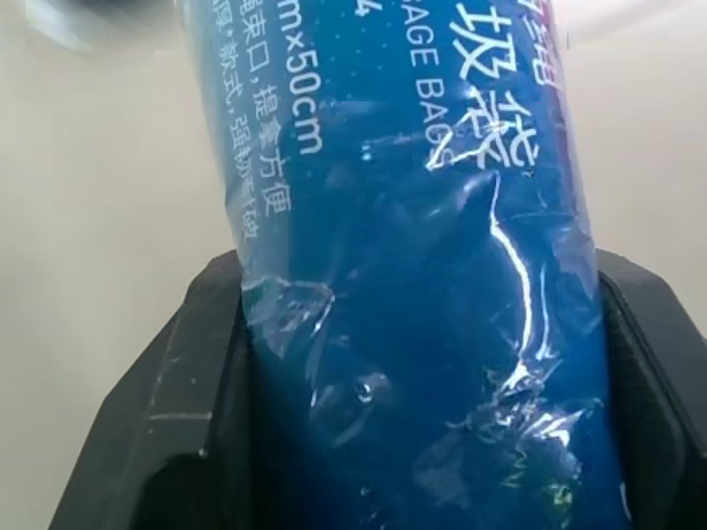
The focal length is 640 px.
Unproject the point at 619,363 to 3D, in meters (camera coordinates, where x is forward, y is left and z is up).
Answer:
(0.068, -0.028, -0.011)

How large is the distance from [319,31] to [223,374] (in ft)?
0.118

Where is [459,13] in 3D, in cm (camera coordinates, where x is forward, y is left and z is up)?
(6.5, -1.1, 2.6)

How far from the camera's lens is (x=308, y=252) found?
6.5 centimetres

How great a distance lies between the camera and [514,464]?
0.061m

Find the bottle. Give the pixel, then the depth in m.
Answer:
(400,248), 0.063 m

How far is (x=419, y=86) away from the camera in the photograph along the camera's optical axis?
2.51 inches

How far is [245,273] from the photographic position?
2.82 inches

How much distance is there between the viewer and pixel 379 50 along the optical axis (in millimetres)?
64

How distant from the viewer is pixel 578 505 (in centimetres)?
6.2

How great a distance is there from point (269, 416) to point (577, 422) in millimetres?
31

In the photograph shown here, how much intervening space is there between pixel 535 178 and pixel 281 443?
1.51 inches

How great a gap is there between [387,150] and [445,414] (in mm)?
26

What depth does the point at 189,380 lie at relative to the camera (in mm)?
62

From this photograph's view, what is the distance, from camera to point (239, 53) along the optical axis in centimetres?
6.9
